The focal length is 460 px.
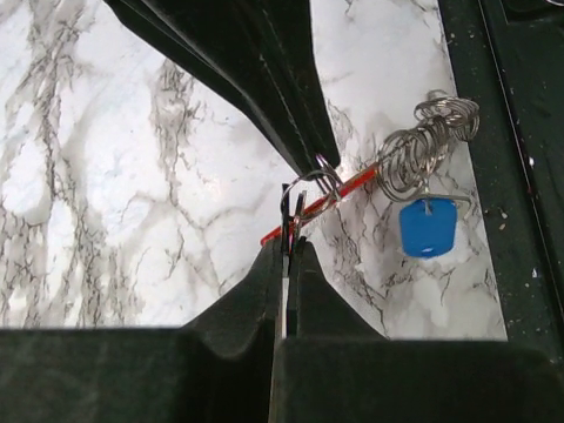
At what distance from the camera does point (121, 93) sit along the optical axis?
373 millimetres

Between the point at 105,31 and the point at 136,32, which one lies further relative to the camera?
the point at 105,31

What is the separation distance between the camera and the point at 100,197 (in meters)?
0.34

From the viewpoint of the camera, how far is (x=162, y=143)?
1.122 feet

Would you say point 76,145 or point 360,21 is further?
point 76,145

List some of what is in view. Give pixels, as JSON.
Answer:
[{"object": "thin keyring", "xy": [431, 136]}]

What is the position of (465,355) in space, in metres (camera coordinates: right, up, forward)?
(0.013, -0.010, 0.033)

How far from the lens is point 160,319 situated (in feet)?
0.97

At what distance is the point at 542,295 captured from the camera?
0.23 m

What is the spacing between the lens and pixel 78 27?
16.45 inches

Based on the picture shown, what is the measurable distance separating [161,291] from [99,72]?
0.20 metres

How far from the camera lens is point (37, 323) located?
0.33 m

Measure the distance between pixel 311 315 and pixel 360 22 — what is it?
0.28m

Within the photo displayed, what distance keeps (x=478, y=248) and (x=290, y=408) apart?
239 millimetres

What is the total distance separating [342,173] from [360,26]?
4.41 inches

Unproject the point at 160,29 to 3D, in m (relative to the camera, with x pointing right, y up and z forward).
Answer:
(-0.034, 0.052, 0.131)

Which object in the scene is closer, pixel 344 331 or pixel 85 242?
pixel 344 331

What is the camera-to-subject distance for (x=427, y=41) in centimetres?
29.5
